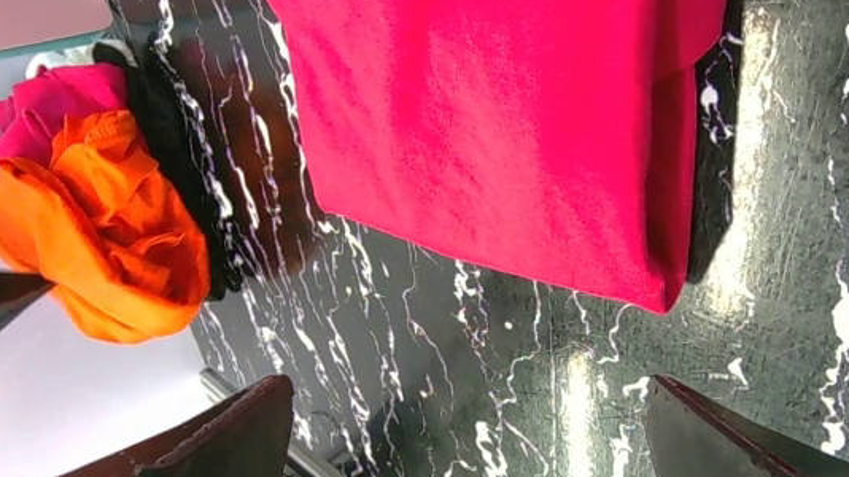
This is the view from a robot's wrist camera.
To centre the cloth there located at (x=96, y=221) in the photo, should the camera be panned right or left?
left
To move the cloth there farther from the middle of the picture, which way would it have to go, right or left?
left
